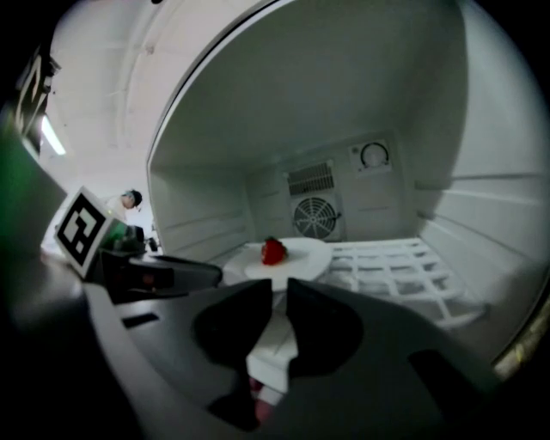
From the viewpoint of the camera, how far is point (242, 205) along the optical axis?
1.055 feet

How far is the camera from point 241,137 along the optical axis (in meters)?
0.160

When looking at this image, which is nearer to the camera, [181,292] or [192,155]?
[181,292]

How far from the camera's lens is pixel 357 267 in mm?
134

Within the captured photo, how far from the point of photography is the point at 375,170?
0.596 feet

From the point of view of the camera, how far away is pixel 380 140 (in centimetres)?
16.4

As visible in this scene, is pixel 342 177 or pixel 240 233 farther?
pixel 240 233

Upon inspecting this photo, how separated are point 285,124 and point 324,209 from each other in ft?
0.511

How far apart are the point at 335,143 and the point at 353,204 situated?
11.5 centimetres

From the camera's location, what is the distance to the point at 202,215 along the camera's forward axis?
233 mm

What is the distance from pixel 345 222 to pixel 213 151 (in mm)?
254

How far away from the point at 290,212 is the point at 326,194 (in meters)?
0.084

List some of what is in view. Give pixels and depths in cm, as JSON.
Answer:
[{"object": "strawberry", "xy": [273, 252], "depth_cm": 18.2}, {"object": "dial", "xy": [375, 156], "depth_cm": 17.6}, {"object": "fan grille", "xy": [314, 216], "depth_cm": 24.2}]

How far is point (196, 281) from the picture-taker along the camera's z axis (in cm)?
11.1

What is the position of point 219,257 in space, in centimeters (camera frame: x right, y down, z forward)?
(-12.5, 8.5, 25.6)

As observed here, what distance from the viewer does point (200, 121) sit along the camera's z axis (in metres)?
0.106

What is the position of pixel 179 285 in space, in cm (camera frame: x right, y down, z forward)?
(-9.4, 6.5, 9.7)

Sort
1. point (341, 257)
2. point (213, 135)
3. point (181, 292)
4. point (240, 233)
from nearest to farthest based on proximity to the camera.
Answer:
point (181, 292) → point (213, 135) → point (341, 257) → point (240, 233)
